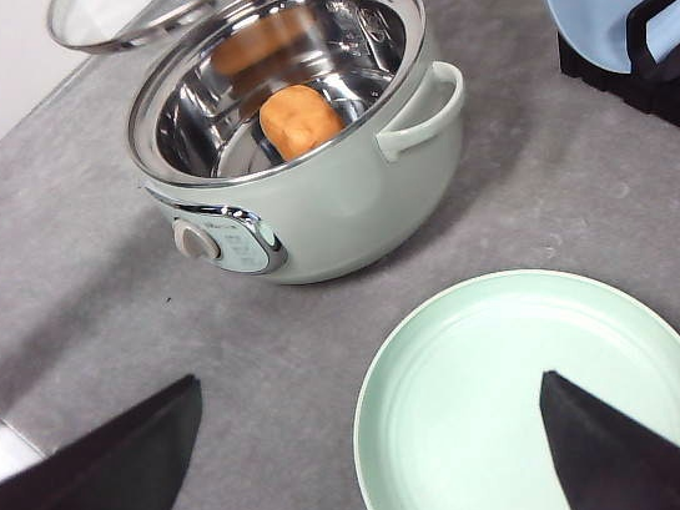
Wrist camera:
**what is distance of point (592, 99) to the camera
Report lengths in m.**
0.466

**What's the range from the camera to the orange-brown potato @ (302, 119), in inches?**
17.0

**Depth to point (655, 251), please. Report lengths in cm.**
36.8

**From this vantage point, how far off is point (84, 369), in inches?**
19.6

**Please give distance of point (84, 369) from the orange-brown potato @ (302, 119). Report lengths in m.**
0.285

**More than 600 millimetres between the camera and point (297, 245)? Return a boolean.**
false

